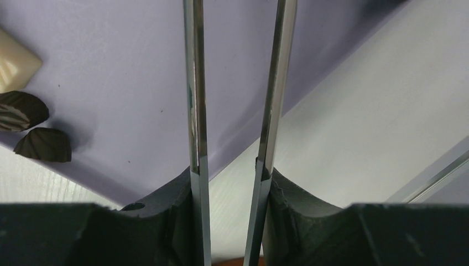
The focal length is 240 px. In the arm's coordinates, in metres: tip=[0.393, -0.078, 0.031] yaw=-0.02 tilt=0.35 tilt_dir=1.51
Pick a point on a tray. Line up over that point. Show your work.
Tray: at (110, 83)
Going straight down, the gripper lands at: (230, 147)
Offset right in the image ≈ -0.071 m
Offset up in the image ≈ 0.044 m
Image right, in the arm's axes = (cos(yaw), sin(yaw)) = (cos(-0.02), sin(-0.02)) = (1.000, -0.020)
Image up, in the arm's axes = (-sin(yaw), cos(yaw)) = (0.020, 1.000)
Move = offset right × image right + offset up × image up = -0.071 × (1.000, -0.020) + 0.044 × (0.020, 1.000) = (-0.070, 0.045) m
Target = tip + move = (0.393, -0.078) + (-0.070, 0.045) = (0.323, -0.033) m
Length of the move = √((-0.070)² + 0.045²) = 0.083 m
Lined up to begin with (within 0.02 m)? 0.083 ≥ 0.02, so no
